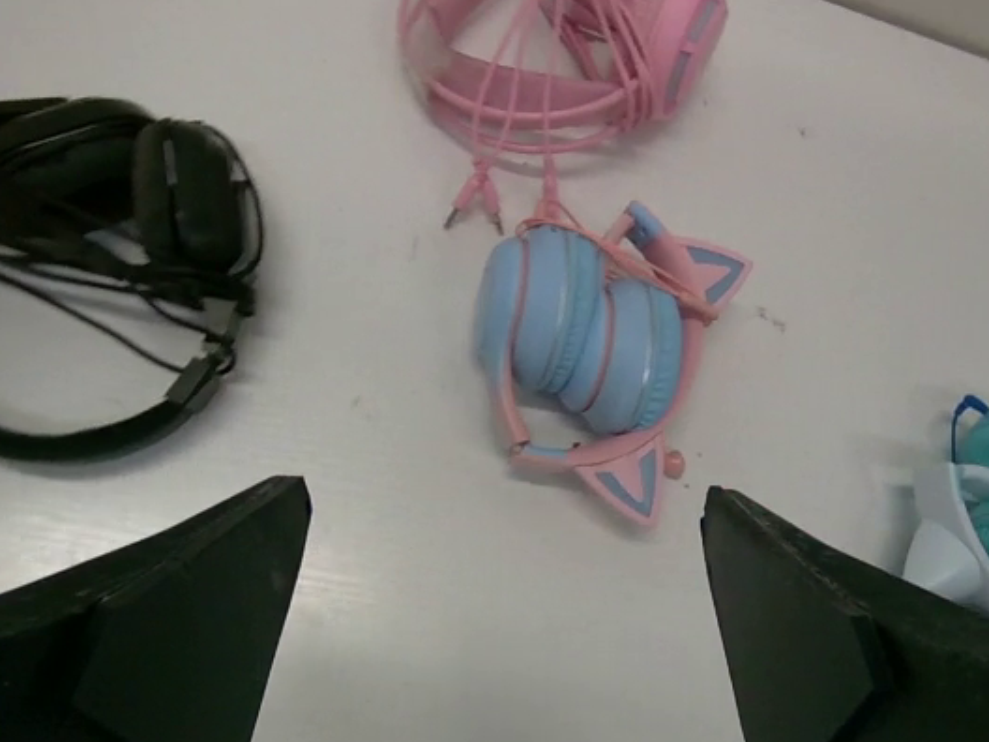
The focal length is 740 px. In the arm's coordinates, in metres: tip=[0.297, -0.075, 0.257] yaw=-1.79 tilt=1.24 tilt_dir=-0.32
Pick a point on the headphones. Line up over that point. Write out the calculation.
Headphones: pixel (594, 326)
Where the gripper would land: (381, 605)
Gap right in the image ≈ 0.090 m
Gap up in the image ≈ 0.135 m
Image right, in the arm's axes = (cos(yaw), sin(yaw)) = (cos(-1.79), sin(-1.79)) = (-0.217, -0.976)
Image up, in the arm's axes = (-sin(yaw), cos(yaw)) = (0.976, -0.217)
Move = gap right · image right + gap up · image up = 0.090 · (-0.217, -0.976) + 0.135 · (0.976, -0.217) = (0.112, -0.117) m
New position = tip + move = (0.297, -0.075) + (0.112, -0.117) = (0.409, -0.192) m
Distance to move = √(0.112² + (-0.117)²) = 0.162 m
Lined up already (within 0.02 m)? 0.162 ≥ 0.02, so no
